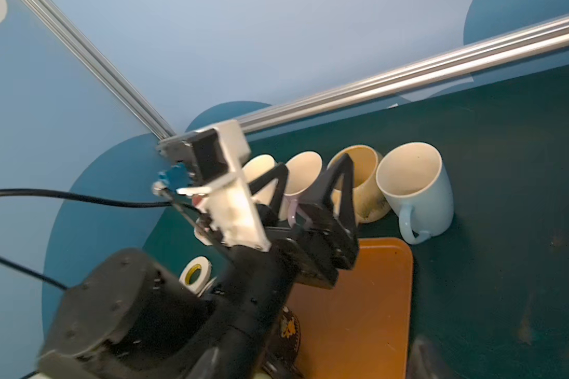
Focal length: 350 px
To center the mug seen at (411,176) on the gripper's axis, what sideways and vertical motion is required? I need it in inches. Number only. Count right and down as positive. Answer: (5.9, 5.1)
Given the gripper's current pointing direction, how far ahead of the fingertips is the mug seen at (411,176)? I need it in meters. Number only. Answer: 0.356
